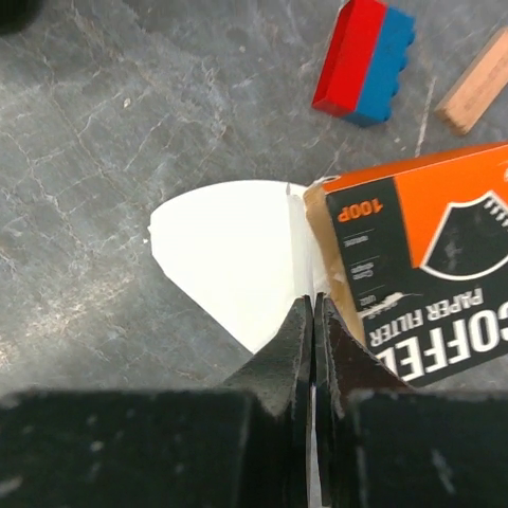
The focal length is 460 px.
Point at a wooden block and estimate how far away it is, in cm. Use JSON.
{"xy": [460, 110], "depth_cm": 30.2}
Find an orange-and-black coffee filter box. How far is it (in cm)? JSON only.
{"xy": [425, 221], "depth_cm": 26.2}
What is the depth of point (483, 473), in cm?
3.0
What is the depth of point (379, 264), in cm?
25.9
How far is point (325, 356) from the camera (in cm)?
9.6
